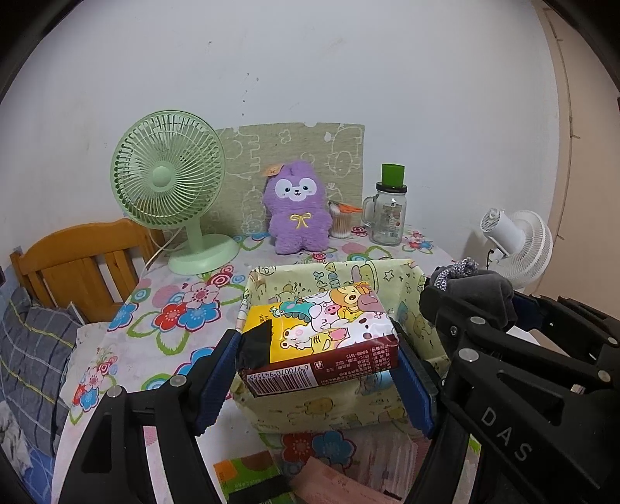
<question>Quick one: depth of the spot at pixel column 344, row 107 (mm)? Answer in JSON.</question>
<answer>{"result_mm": 491}</answer>
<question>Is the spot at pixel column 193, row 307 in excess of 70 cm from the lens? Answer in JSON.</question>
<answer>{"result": false}</answer>
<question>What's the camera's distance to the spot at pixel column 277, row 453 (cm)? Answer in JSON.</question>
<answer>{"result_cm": 17}</answer>
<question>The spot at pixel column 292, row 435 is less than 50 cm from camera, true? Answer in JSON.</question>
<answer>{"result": true}</answer>
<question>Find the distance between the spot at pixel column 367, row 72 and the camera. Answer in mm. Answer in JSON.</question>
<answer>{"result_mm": 441}</answer>
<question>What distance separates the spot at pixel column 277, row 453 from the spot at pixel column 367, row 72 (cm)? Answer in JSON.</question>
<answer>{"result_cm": 75}</answer>
